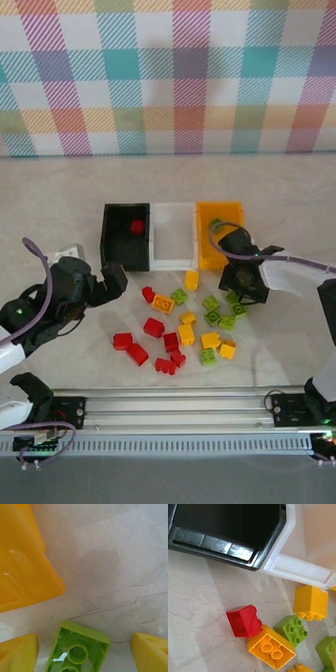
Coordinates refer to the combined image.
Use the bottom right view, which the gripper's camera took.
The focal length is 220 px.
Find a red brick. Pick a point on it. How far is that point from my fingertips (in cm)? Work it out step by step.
Where the fingertips would meet: pixel (223, 650), depth ≈ 9.3 cm
Red brick: pixel (244, 621), depth ≈ 23.7 cm
Forward = object depth − fingertip depth = 23.7 − 9.3 = 14.4 cm
Right of the fingertips ≈ 2.4 cm
Down from the fingertips ≈ 2.3 cm
Distance = √(forward² + right² + down²) = √(14.4² + 2.4² + 2.3²) = 14.8 cm
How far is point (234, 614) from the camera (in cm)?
25.2
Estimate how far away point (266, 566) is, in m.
0.26
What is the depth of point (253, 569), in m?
0.26
